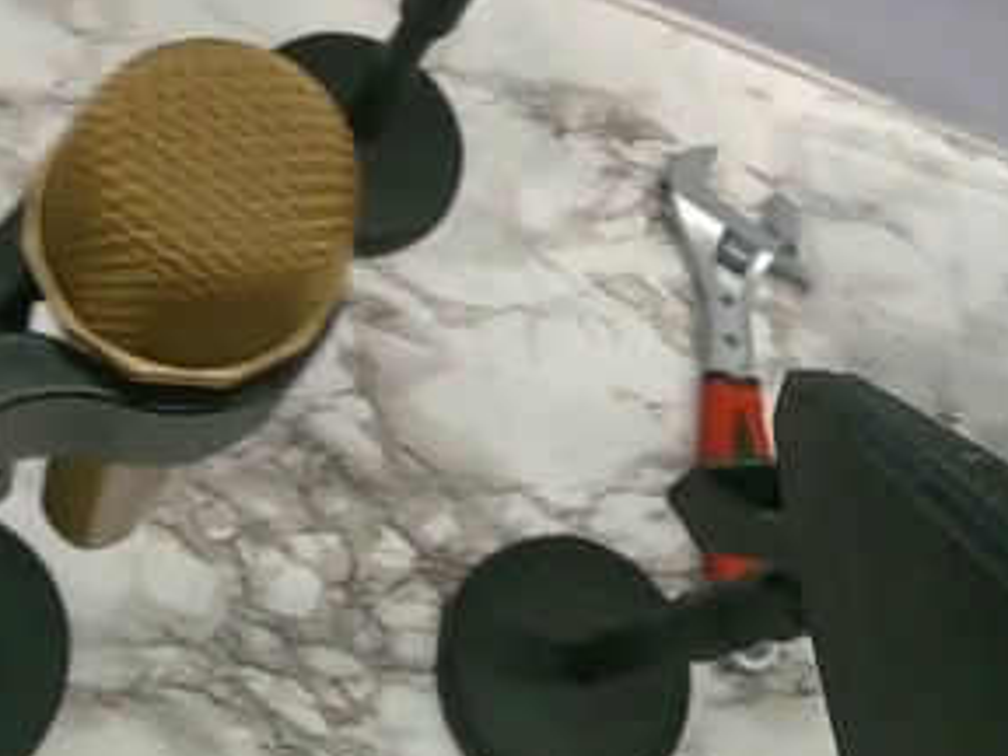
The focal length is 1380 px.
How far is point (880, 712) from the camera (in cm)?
11.6
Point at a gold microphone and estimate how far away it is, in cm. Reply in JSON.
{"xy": [194, 208], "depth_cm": 18.8}
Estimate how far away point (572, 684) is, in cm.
54.4
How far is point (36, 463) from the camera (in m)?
0.523
